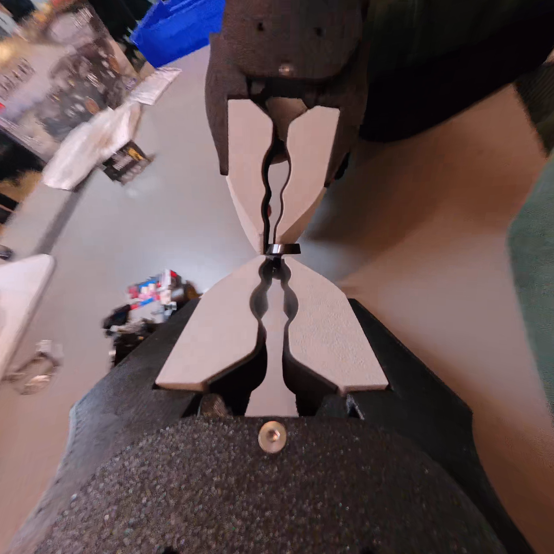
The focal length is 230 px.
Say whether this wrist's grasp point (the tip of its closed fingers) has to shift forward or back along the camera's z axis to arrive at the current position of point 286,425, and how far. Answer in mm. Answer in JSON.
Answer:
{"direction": "back", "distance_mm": 92}

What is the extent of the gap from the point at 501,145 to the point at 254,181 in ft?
0.650

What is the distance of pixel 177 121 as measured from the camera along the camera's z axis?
1.272 feet

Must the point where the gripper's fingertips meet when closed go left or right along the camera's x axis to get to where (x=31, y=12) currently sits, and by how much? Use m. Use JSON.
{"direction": "left", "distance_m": 3.369}

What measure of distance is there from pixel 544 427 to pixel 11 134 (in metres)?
0.743

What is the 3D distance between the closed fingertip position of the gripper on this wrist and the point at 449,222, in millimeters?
135

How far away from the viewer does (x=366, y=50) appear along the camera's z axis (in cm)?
12.3

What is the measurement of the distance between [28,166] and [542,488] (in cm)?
256.6

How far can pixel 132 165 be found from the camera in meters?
0.352

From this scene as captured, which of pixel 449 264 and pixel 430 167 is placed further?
pixel 430 167

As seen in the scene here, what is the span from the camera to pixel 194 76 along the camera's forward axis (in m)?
0.438

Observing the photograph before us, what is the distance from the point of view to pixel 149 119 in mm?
429

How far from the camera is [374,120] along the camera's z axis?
0.219 m

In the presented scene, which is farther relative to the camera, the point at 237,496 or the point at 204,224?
the point at 204,224

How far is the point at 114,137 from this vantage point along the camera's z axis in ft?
1.376

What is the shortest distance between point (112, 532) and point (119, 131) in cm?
55.1

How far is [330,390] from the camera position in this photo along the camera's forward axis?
0.064 meters

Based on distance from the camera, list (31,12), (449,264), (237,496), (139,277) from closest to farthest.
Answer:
(237,496) → (449,264) → (139,277) → (31,12)

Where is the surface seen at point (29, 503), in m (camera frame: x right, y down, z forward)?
(-0.198, 0.181, 0.186)

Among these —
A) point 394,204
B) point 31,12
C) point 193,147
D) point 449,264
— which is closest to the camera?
point 449,264

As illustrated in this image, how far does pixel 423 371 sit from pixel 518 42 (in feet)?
0.986

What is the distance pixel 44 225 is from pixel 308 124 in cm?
48.3

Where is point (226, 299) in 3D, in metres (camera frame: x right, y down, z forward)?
(-0.020, 0.009, 0.093)

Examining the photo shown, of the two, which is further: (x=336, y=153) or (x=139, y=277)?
(x=139, y=277)

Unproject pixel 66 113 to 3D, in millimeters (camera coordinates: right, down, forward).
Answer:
(-403, -313, 445)

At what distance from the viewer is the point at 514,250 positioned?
0.486 ft

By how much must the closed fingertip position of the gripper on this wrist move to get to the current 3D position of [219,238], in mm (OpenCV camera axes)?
(-59, -31, 100)
